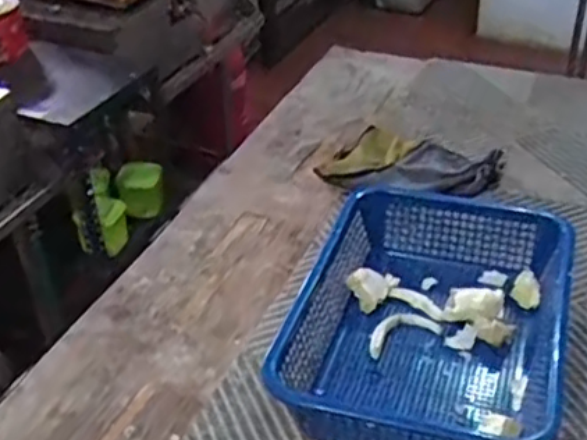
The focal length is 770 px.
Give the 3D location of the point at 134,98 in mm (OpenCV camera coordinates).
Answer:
(-359, -277, 1791)

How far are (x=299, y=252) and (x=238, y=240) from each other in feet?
0.28

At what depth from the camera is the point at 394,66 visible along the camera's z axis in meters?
1.28

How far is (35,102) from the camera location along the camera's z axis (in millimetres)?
1491

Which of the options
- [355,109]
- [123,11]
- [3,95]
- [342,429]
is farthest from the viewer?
[123,11]

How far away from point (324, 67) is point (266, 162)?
27.7 cm

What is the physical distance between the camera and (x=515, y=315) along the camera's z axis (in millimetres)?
826

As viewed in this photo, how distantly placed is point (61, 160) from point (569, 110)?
962mm

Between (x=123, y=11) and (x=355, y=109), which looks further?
(x=123, y=11)

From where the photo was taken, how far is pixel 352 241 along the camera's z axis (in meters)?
0.89

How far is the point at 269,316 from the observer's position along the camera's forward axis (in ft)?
2.85

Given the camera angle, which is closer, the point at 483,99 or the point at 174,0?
the point at 483,99

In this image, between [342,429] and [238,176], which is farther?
[238,176]

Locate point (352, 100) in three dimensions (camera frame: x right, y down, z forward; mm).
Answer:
(99, -198, 1282)

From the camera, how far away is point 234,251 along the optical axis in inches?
38.41

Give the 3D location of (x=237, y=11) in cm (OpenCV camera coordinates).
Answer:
(-14.7, -54.8, 205.4)

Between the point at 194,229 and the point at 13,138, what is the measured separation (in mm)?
669

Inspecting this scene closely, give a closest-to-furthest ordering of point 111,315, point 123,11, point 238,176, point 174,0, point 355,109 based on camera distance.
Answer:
point 111,315 < point 238,176 < point 355,109 < point 123,11 < point 174,0

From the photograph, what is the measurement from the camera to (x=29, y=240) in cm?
159.8

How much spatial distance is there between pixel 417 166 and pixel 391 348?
0.32 metres

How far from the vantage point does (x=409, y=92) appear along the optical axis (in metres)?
1.20

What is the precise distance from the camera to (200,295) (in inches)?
35.85

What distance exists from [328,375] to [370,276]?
0.428 ft
